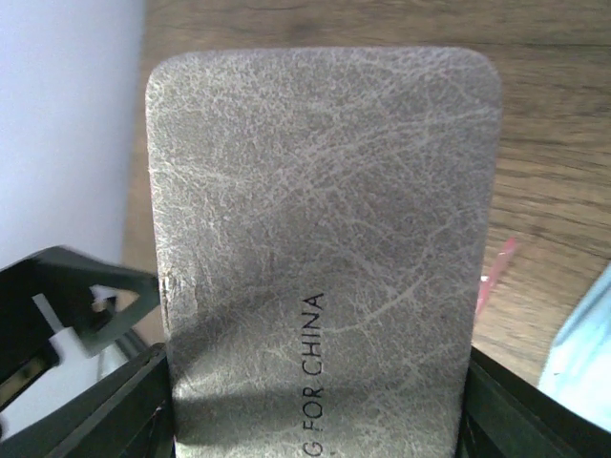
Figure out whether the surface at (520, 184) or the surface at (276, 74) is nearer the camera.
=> the surface at (276, 74)
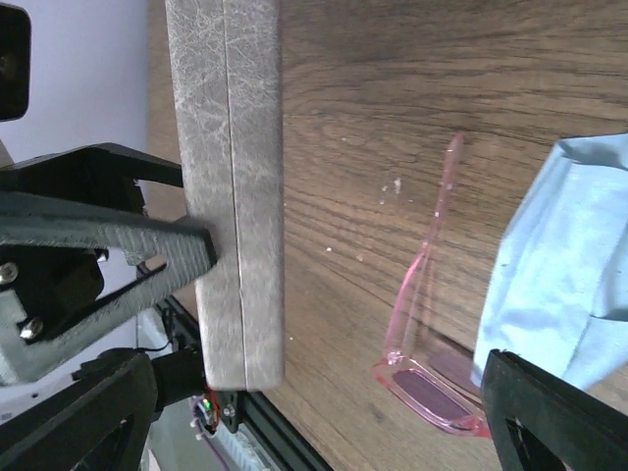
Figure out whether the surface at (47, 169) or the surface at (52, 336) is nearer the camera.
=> the surface at (52, 336)
